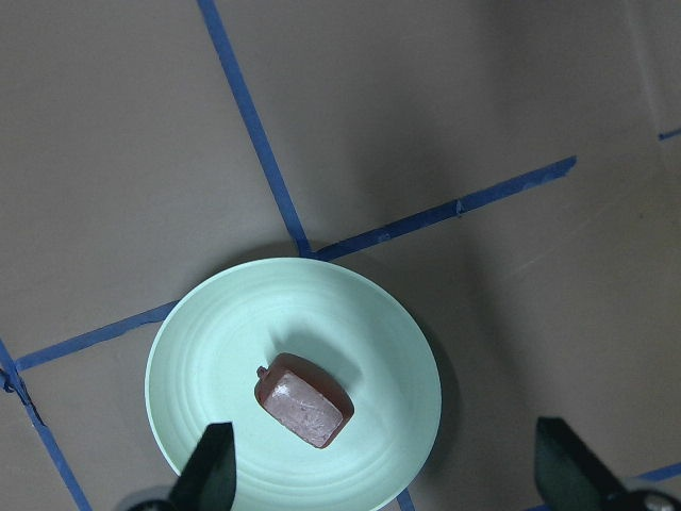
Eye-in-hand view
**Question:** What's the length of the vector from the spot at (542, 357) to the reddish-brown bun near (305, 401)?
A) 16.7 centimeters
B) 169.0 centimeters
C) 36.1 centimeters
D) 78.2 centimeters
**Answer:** A)

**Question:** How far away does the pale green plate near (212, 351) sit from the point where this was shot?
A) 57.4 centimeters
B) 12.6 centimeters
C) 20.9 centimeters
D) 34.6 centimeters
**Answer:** D)

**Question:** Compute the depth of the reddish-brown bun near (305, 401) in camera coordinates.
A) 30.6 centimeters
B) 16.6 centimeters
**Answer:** A)

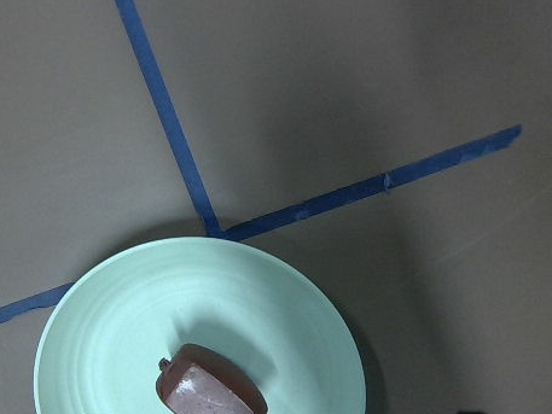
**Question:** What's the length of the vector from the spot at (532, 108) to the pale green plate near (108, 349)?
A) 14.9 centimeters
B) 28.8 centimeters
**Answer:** B)

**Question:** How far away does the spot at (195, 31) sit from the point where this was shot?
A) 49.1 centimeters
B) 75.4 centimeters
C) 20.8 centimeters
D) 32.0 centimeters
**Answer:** D)

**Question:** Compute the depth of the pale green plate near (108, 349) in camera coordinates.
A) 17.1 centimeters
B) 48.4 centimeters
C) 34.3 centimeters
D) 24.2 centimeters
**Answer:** C)

